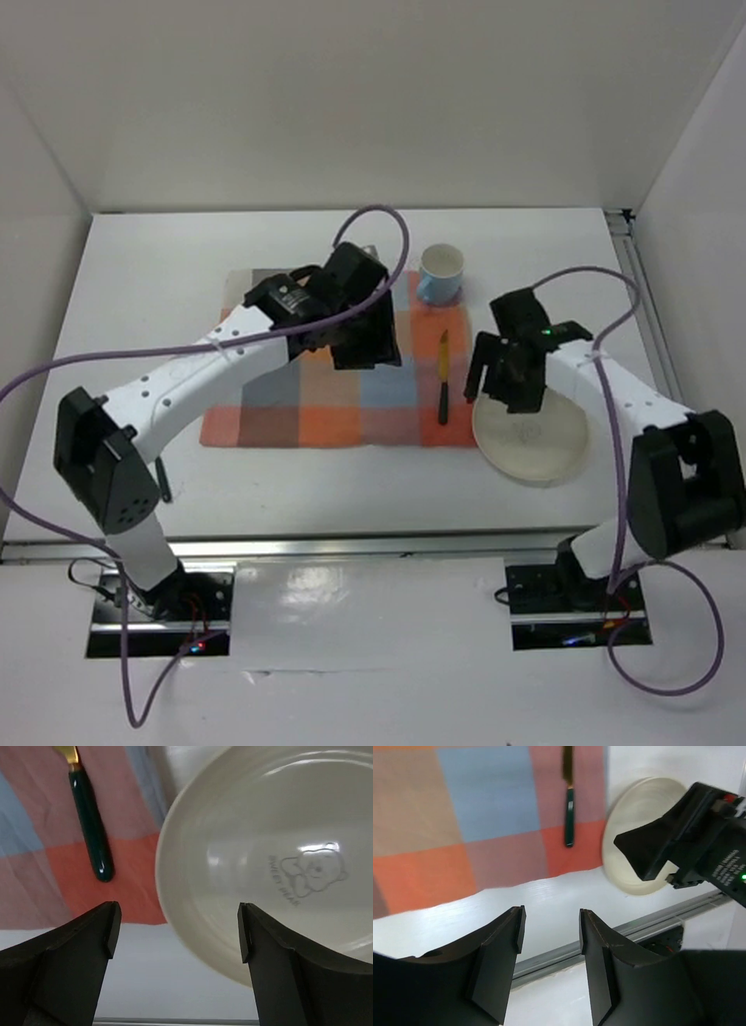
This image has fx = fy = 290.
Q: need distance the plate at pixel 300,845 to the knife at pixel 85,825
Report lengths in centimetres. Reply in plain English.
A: distance from the plate at pixel 300,845 to the knife at pixel 85,825 is roughly 14.3 cm
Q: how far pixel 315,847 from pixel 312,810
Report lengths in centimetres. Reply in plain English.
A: Measured point to point, pixel 315,847 and pixel 312,810 are 2.5 cm apart.
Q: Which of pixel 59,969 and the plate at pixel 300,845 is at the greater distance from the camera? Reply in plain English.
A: Checking pixel 59,969 against the plate at pixel 300,845, the farther from the camera turns out to be the plate at pixel 300,845.
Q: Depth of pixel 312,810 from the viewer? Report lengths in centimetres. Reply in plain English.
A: The distance between the lens and pixel 312,810 is 16.9 cm.
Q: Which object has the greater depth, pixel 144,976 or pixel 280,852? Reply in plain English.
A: Comparing how far pixel 144,976 and pixel 280,852 are from the camera, the farther is pixel 144,976.
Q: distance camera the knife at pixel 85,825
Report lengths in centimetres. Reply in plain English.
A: The z-distance from the camera to the knife at pixel 85,825 is 19.1 cm.
